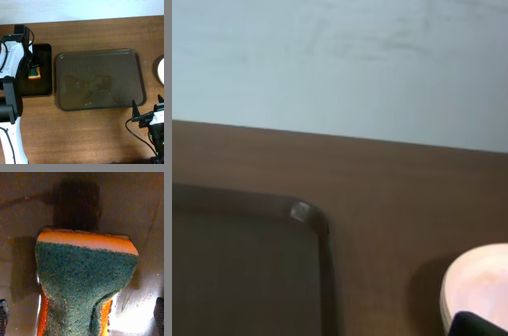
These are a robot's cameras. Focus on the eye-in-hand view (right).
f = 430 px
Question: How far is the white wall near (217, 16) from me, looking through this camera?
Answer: about 0.546 metres

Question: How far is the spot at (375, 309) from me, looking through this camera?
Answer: about 0.340 metres

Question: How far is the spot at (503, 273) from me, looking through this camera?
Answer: about 0.386 metres

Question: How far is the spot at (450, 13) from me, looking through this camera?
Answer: about 0.577 metres

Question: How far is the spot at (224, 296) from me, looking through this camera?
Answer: about 0.317 metres

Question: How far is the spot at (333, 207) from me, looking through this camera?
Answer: about 0.458 metres

